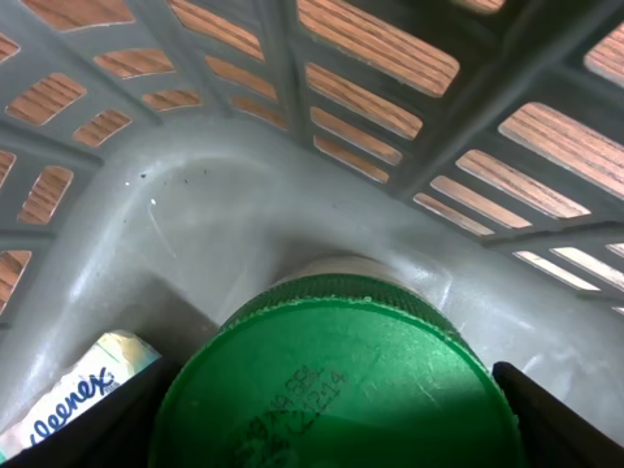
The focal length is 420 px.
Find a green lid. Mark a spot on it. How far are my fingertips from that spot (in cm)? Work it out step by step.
Where the fingertips would meet: at (327, 384), depth ≈ 9.5 cm
Green lid: at (337, 378), depth ≈ 6.7 cm
Ahead = object depth - fingertip depth = 6.7 - 9.5 = -2.8 cm
Right of the fingertips ≈ 0.2 cm
Down from the fingertips ≈ -1.1 cm
Straight-line distance = √(ahead² + right² + down²) = √((-2.8)² + 0.2² + (-1.1)²) = 3.0 cm
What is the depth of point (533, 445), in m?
0.063
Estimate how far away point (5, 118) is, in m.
0.106
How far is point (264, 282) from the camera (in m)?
0.159
